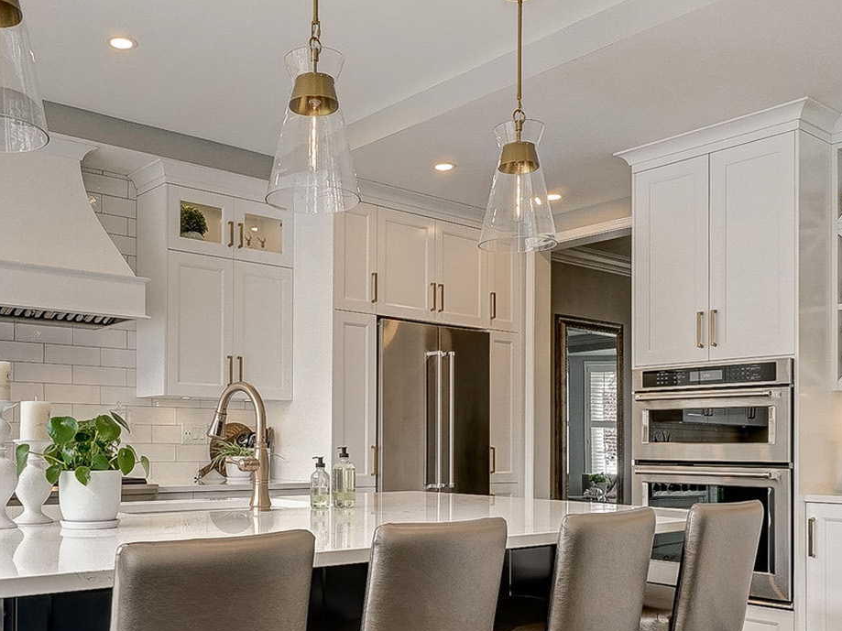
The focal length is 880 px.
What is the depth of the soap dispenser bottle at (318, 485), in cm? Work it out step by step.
Opposite edges: (319, 456), (320, 508)
Actual size ≈ 15.7 cm
Size in pixels = √((320 - 319)² + (508 - 456)²) = 52 px
Distance from the camera = focal length × actual size / size in pixels = 880 × 15.7 / 52 = 265.7 cm
